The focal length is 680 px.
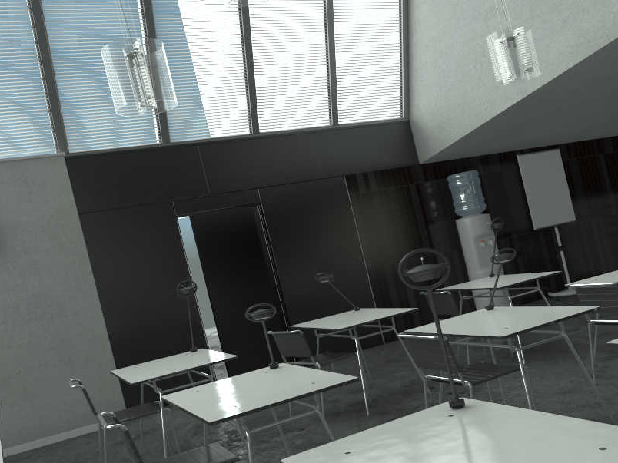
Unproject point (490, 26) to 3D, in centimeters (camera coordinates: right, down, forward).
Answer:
(182, -206, 685)

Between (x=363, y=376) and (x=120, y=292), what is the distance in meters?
2.71

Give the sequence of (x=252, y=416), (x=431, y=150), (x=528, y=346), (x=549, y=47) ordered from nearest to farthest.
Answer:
1. (x=528, y=346)
2. (x=252, y=416)
3. (x=549, y=47)
4. (x=431, y=150)

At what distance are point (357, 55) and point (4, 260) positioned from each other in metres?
4.32

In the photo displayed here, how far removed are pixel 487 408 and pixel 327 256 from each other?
5.48m

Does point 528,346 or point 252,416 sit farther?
point 252,416

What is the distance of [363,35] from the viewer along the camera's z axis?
781 centimetres

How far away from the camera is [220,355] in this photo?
4666 millimetres

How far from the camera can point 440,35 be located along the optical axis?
7.54m

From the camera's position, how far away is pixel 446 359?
2116 millimetres

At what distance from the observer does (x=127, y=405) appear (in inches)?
257

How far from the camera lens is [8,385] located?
5.92 metres

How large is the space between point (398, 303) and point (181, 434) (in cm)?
331

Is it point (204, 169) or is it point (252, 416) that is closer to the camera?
point (252, 416)

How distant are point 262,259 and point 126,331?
1587 millimetres

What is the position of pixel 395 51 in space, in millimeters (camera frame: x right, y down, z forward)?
(1016, -2107, 8033)

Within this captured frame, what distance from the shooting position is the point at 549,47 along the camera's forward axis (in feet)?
20.4

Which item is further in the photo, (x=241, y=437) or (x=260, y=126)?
(x=260, y=126)

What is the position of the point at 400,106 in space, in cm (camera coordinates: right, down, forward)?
(110, -151, 825)

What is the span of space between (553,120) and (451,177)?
52.4 inches

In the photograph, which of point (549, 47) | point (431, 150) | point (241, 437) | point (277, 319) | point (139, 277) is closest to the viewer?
point (241, 437)

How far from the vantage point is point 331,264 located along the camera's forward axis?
7.60m

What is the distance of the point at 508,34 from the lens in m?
5.24
